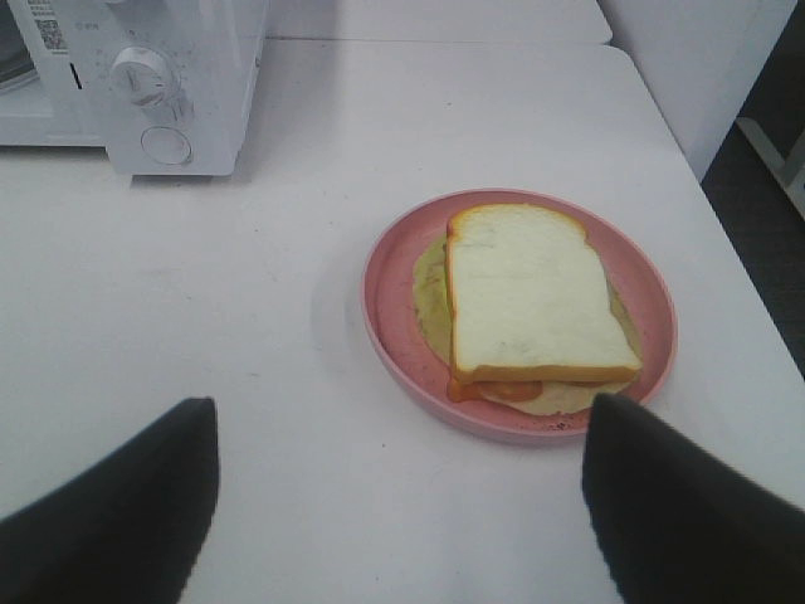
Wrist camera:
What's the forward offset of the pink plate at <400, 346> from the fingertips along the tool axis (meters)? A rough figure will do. 0.28m
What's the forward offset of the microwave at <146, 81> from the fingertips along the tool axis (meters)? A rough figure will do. 0.34m
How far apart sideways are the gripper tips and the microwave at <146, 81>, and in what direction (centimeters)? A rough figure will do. left 16cm
